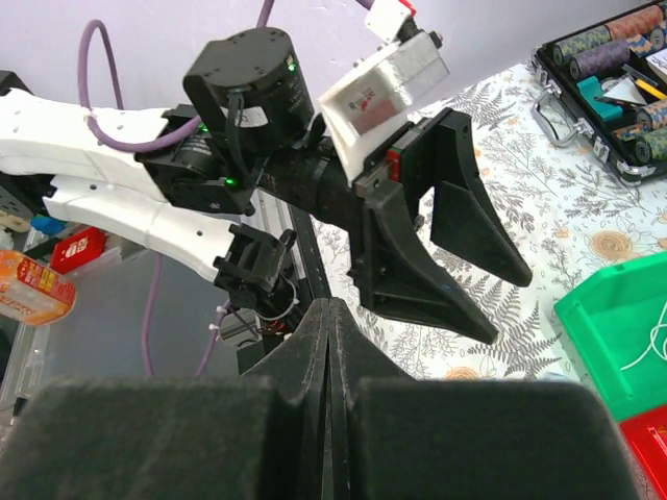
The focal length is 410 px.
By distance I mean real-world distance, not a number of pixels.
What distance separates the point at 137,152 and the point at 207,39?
1.248 ft

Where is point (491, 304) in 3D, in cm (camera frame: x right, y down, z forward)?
(18.6, 5.9, 48.3)

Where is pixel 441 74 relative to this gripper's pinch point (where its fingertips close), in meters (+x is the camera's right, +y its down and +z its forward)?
(0.053, -0.106, 0.046)

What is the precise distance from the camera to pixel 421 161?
24.6cm

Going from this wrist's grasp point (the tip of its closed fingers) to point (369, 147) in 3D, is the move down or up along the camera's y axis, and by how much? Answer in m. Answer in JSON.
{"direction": "up", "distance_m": 0.075}

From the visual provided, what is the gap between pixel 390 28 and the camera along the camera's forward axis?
187 millimetres

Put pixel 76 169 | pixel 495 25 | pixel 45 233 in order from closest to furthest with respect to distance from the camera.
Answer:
pixel 76 169 < pixel 495 25 < pixel 45 233

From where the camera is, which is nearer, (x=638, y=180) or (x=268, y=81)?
(x=268, y=81)

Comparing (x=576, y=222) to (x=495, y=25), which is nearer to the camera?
(x=576, y=222)

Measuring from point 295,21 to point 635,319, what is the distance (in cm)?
58.9

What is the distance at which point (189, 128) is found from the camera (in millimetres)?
304

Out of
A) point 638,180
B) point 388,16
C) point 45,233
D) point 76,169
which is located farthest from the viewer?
point 45,233

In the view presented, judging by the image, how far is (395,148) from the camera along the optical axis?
0.23m

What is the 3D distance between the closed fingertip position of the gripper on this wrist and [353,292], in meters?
0.41

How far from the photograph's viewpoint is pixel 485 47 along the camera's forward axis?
715 mm

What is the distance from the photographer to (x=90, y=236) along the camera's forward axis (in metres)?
0.83

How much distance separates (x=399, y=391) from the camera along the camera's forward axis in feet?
0.11

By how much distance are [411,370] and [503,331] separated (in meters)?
0.11

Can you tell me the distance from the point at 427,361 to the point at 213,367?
0.985 feet

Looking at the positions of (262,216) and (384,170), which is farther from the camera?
(262,216)

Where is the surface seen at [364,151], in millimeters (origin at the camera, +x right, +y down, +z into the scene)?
(16, -53, 211)

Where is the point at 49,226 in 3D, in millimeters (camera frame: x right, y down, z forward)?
(-606, -60, 863)

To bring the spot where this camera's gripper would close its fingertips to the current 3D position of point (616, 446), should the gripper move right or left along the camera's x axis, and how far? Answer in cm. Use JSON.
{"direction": "right", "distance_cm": 2.3}

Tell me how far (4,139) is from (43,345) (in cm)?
53.2

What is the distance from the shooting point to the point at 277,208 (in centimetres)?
70.1

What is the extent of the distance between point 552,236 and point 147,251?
68.3 cm

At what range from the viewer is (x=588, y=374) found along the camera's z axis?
408 mm
